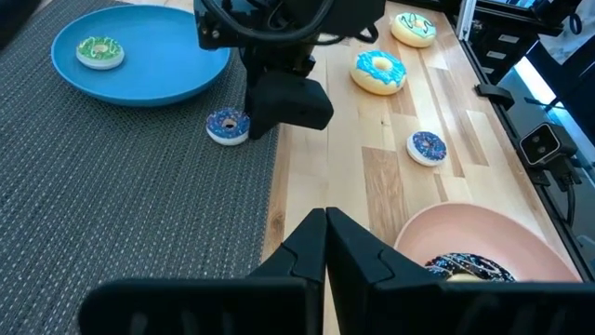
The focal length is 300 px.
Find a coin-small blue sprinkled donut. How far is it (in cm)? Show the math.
Pixel: (426, 147)
Edge pixels: (412, 135), (440, 162)
Apparent size = √((440 − 412)² + (162 − 135)²) = 39 px
Actual size ≈ 4.8 cm
Depth = focal length × actual size ÷ apparent size = 300 × 4.8 ÷ 39 = 36.9 cm
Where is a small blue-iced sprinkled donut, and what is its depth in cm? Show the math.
Pixel: (378, 73)
Edge pixels: (355, 62), (404, 83)
Apparent size = √((404 − 355)² + (83 − 62)²) = 53 px
Actual size ≈ 7.7 cm
Depth = focal length × actual size ÷ apparent size = 300 × 7.7 ÷ 53 = 43.6 cm
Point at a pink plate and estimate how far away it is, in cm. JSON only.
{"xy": [453, 227], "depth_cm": 31.8}
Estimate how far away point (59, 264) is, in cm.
23.4
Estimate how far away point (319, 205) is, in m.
0.313
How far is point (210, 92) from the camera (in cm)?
38.1
